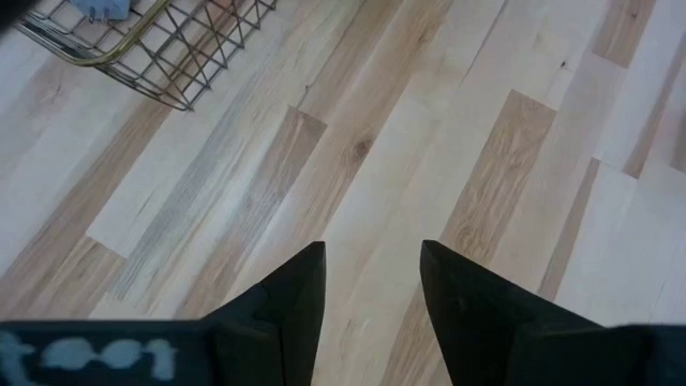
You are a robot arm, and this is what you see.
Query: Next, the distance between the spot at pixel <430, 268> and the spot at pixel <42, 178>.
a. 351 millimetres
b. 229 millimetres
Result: a.
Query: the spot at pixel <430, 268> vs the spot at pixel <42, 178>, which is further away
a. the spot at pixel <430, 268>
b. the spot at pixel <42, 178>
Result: b.
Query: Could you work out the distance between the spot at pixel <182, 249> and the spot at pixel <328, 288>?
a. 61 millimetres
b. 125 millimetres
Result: b.
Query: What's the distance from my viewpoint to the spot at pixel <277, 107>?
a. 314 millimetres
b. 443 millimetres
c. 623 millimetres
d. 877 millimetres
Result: a.
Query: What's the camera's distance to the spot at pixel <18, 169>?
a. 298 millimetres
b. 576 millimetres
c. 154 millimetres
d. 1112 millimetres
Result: a.
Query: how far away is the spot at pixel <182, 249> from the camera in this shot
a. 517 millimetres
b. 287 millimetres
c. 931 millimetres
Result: b.
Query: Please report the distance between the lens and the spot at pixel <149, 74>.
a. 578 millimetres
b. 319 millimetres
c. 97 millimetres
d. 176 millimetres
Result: b.
